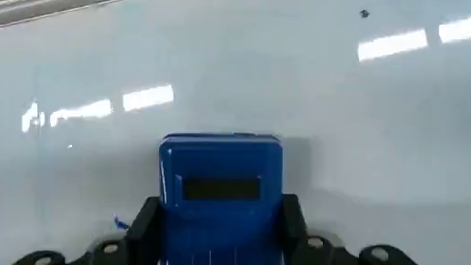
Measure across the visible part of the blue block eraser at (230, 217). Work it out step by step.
Real size ≈ 4.4 cm
Endpoints: (164, 217), (275, 217)
Apparent size = 275 - 164 = 111 px
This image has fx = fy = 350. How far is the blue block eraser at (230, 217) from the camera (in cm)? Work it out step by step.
Depth = focal length · real size / apparent size = 350 · 4.4 / 111 = 13.9 cm
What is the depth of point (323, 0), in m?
0.175
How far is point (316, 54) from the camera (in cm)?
17.4
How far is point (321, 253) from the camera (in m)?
0.101
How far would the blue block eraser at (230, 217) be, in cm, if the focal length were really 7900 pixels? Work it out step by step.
Depth = focal length · real size / apparent size = 7900 · 4.4 / 111 = 313.2 cm
